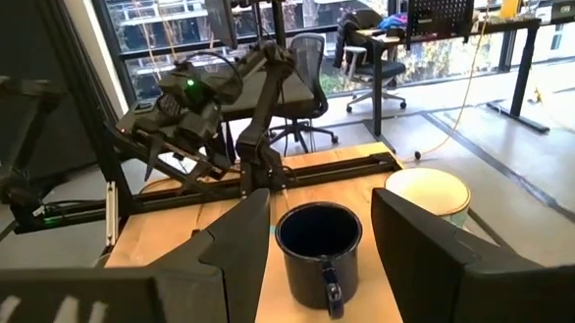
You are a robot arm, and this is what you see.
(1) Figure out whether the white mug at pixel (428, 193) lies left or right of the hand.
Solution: Right.
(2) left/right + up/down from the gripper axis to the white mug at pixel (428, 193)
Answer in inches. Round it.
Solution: 6 inches right, 5 inches down.
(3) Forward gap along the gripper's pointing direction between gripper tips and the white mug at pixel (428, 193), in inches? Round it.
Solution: 9 inches.
